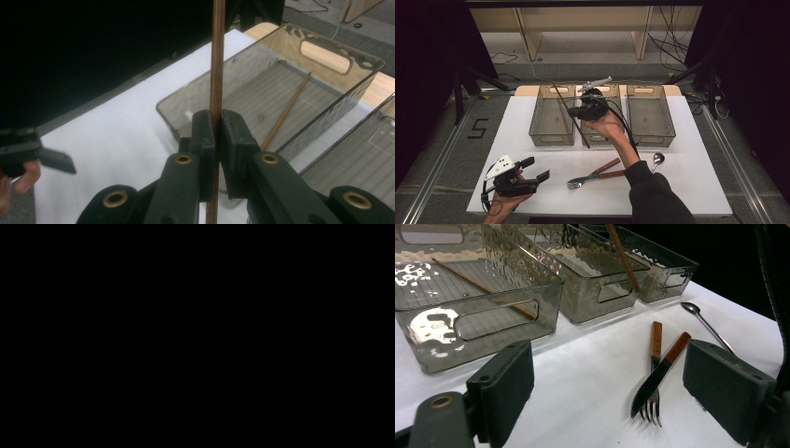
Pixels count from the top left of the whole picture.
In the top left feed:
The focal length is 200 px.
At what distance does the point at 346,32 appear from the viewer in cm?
134.7

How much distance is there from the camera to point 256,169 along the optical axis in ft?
0.214

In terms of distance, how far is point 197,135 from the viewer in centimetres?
7.8

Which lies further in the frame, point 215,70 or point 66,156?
point 66,156

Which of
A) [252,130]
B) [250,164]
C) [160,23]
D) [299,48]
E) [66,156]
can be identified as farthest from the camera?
[160,23]

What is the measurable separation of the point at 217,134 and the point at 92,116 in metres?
0.379

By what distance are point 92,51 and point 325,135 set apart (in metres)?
1.111

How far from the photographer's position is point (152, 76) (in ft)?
1.430

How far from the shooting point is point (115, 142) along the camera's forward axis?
1.152 ft

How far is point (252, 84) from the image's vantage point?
0.367 metres

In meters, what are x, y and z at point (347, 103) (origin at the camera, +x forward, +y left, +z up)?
(0.260, -0.195, 0.011)

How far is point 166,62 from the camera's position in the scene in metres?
1.400

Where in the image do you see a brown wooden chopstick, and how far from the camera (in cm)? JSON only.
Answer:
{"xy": [217, 59], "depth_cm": 8.5}

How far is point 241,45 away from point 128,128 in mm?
287

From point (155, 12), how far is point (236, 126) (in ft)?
3.899

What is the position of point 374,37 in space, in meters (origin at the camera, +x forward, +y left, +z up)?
(1.276, -1.121, 0.476)

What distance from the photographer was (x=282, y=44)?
14.18 inches

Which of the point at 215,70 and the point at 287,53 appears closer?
the point at 215,70
